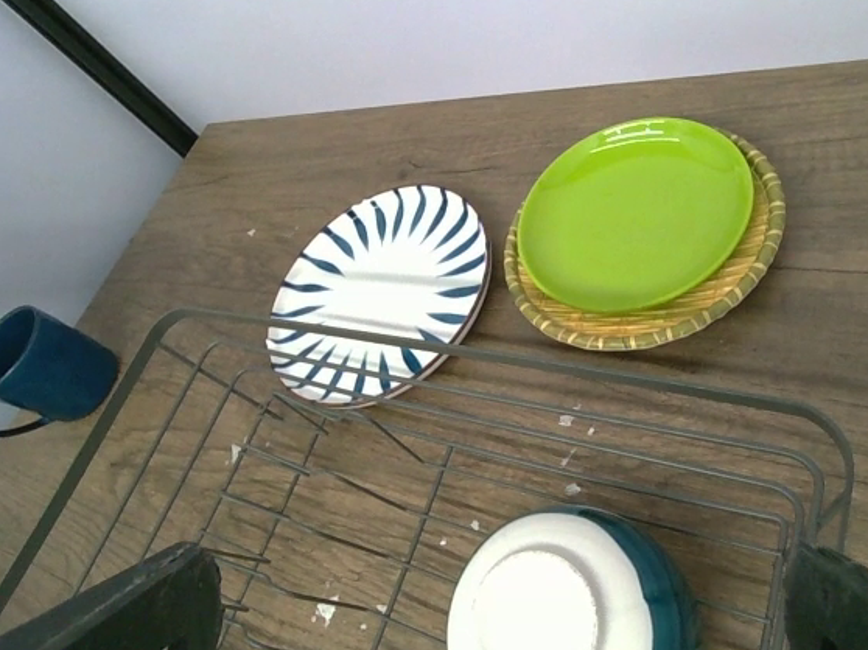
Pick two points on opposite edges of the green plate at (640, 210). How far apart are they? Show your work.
True size: about 14.9 cm
Opposite edges: (526, 269), (744, 160)
Apparent size = sqrt((744 - 526)^2 + (269 - 160)^2) = 244 px
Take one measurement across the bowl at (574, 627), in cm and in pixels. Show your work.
True size: about 10.7 cm
Opposite edges: (448, 621), (697, 621)
Apparent size = 697 - 448 = 249 px
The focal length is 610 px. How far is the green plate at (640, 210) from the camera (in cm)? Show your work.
Depth = focal length * true size / apparent size = 610 * 14.9 / 244 = 37.2 cm
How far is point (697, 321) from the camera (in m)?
0.339
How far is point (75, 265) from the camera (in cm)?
72.9
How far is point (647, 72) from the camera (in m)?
0.474
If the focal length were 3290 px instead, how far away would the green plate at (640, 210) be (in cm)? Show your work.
Depth = focal length * true size / apparent size = 3290 * 14.9 / 244 = 200.9 cm
